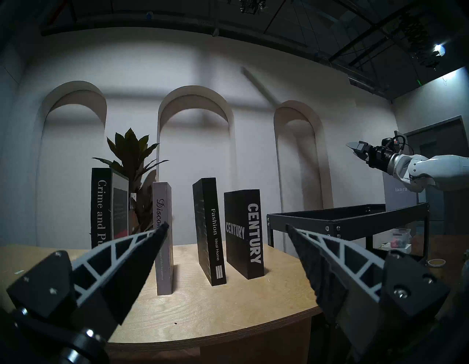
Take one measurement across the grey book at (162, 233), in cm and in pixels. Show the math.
Real span ≈ 23.8 cm
Edge pixels: (161, 182), (164, 294)
Span in pixels = √((164 − 161)² + (294 − 182)²) = 112 px
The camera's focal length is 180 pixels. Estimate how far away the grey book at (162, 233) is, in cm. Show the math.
Distance = focal length × real span / span in pixels = 180 × 23.8 / 112 = 38.2 cm
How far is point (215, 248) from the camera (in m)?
0.40
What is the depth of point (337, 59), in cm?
282.3
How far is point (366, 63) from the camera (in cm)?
337.7
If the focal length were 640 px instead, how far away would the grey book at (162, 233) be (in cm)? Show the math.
Distance = focal length × real span / span in pixels = 640 × 23.8 / 112 = 136.0 cm
